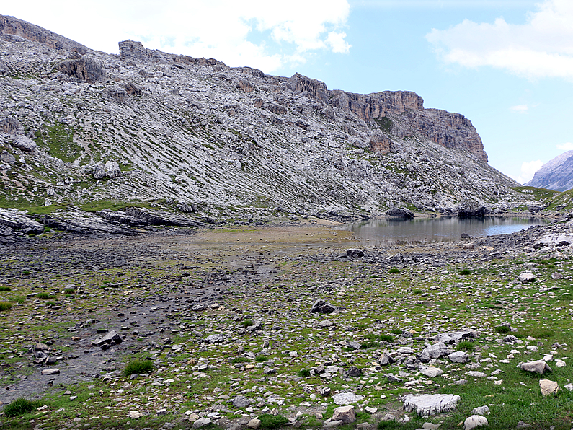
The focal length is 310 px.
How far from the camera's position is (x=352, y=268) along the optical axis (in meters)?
33.3

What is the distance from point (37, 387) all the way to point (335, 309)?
14.4 metres

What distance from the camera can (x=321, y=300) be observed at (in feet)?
63.8

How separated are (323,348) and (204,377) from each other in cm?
508

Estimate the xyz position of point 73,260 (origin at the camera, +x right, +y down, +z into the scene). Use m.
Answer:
(-25.11, 5.43, 36.70)

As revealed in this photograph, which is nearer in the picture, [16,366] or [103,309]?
[16,366]

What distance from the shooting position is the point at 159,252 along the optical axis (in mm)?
45983

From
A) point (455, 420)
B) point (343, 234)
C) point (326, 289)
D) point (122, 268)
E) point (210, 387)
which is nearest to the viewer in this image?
point (455, 420)

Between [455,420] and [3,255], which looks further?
[3,255]

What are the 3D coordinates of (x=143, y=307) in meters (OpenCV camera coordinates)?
(-9.50, 6.14, 20.63)

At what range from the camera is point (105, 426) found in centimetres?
878

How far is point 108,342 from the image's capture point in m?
14.8

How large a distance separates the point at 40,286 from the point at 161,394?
20874mm

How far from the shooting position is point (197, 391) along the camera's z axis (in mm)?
10563

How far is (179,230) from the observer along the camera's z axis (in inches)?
3129

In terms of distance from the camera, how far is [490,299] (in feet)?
61.0

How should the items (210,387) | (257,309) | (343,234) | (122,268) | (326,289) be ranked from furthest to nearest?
(343,234) > (122,268) > (326,289) > (257,309) > (210,387)

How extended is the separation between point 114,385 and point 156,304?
1053cm

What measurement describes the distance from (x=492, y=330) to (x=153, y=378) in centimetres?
1415

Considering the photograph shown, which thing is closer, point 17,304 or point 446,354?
point 446,354

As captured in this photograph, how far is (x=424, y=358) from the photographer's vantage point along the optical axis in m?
11.7

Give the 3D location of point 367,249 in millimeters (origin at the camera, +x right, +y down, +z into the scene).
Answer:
(12303, 5329, 47708)

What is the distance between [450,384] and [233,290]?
18.0 m
